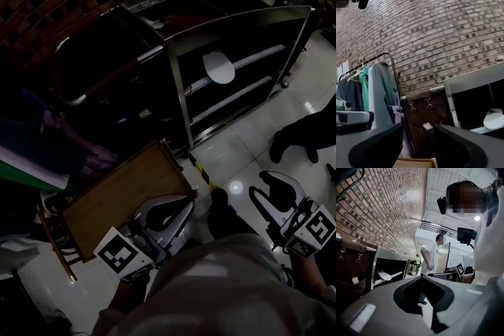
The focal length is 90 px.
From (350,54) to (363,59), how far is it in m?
0.47

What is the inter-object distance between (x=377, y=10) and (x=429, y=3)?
3.360ft

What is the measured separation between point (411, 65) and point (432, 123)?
2.366 ft

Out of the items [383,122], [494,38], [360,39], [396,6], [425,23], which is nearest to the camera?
[383,122]

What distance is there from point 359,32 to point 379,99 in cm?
164.1

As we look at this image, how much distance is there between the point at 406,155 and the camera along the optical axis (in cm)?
55.5

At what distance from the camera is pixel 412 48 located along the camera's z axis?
3.391 feet

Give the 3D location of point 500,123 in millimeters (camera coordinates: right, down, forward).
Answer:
(443, 224, 384)

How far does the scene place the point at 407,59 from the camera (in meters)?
1.04

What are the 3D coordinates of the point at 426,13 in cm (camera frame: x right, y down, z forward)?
(8.3, -92.5, 100.6)

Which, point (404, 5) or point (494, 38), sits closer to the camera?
point (494, 38)

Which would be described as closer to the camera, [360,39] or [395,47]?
[395,47]

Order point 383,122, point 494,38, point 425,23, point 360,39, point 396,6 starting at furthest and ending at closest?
point 360,39, point 396,6, point 425,23, point 494,38, point 383,122

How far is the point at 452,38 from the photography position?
2.936 feet

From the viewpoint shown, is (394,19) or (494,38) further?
(394,19)

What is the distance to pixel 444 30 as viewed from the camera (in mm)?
925

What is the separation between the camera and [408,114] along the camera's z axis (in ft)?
1.74

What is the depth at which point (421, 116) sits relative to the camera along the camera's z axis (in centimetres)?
49.7

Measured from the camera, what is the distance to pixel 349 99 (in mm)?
760

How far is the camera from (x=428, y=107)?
1.579 feet

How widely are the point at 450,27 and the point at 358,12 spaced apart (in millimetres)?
2159

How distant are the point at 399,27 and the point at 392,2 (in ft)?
2.12

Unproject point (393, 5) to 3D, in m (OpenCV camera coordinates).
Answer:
(-0.449, -1.324, 1.195)
